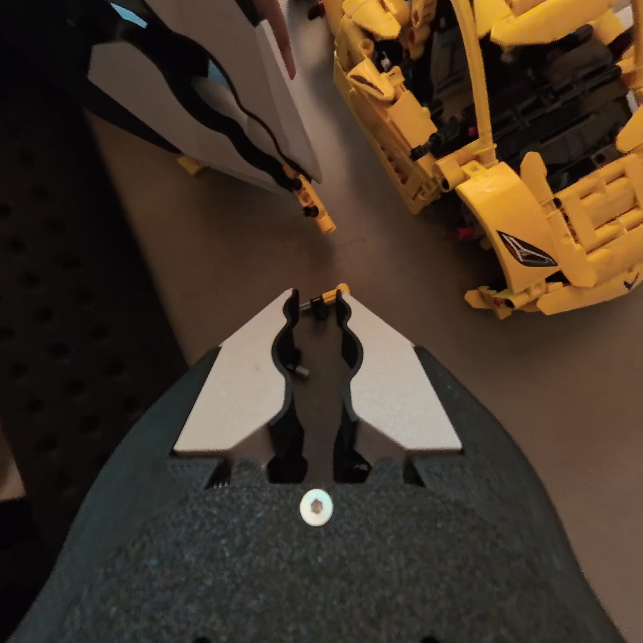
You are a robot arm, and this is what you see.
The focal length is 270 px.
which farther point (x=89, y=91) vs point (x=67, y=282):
point (x=67, y=282)
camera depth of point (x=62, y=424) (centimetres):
14
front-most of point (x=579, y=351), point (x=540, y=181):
point (x=540, y=181)
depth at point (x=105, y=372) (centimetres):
14
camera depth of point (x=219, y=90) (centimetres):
15
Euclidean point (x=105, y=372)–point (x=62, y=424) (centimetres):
3
